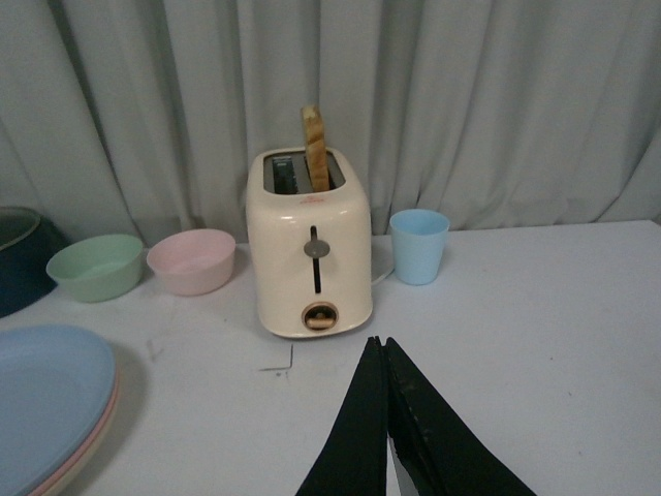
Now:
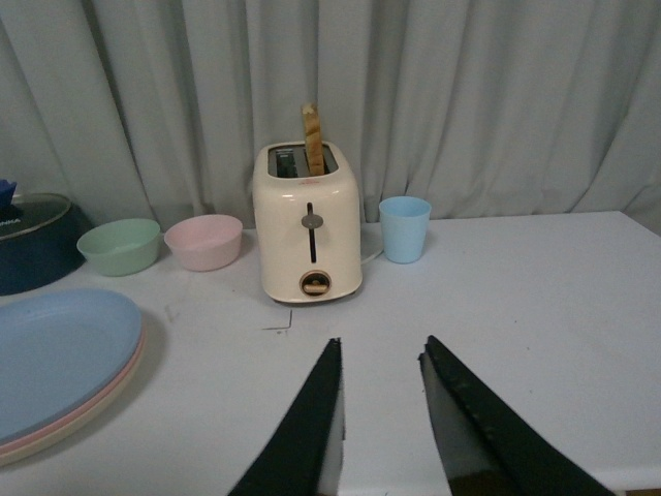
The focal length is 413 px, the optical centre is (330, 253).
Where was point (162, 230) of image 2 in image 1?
[146, 247]
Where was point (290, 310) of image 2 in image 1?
[291, 345]
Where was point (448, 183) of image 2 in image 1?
[465, 192]
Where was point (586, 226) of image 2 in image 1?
[615, 238]
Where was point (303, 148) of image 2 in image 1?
[303, 155]
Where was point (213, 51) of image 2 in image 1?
[198, 44]
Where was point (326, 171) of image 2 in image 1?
[331, 184]
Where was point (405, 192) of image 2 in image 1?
[417, 202]
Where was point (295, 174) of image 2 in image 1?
[295, 187]
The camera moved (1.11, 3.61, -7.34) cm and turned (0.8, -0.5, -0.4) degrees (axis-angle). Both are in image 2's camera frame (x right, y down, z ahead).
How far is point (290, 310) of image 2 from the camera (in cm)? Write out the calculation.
Match in image 1: (291, 345)
Lens distortion: small
Without the rotation = (291, 345) rotated by (-0.8, 0.5, 0.4) degrees = (294, 351)
Shift in y = 351 − 310 = 41 px
Pixels from centre = 351 − 253 = 98 px
Depth = (focal length × move down − pixels from centre × move ahead) ÷ shift = (413 × 3.61 − 98 × (-7.34)) ÷ 41 = (1490.93 − (-719.32)) ÷ 41 = 2210.25 ÷ 41 = 53.9 cm
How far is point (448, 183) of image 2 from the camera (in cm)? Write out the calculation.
Match in image 1: (465, 192)
Lens distortion: small
Without the rotation = (465, 192) rotated by (-0.8, 0.5, 0.4) degrees = (469, 199)
Shift in x = 469 − 448 = 21 px
Pixels from centre = 469 − 330 = 139 px
Depth = (focal length × move right − pixels from centre × move ahead) ÷ shift = (413 × 1.11 − 139 × (-7.34)) ÷ 21 = (458.43 − (-1020.26)) ÷ 21 = 1478.69 ÷ 21 = 70.4 cm
